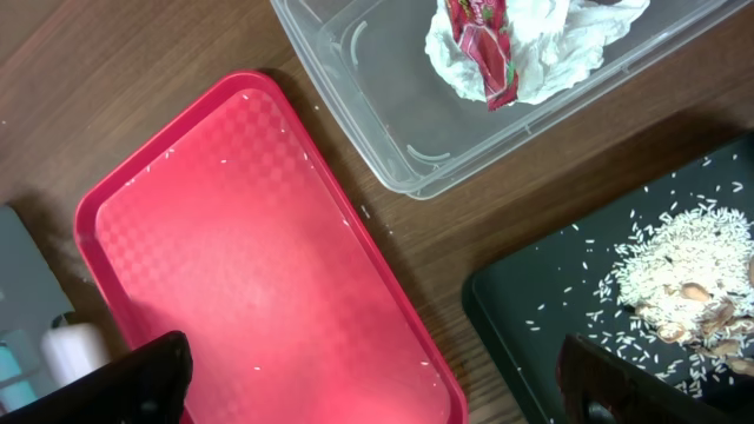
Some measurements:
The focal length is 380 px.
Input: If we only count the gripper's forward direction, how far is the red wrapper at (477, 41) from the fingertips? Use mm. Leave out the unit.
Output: 252
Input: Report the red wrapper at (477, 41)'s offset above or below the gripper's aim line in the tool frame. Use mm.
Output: up 68
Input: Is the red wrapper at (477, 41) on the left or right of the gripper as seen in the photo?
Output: right
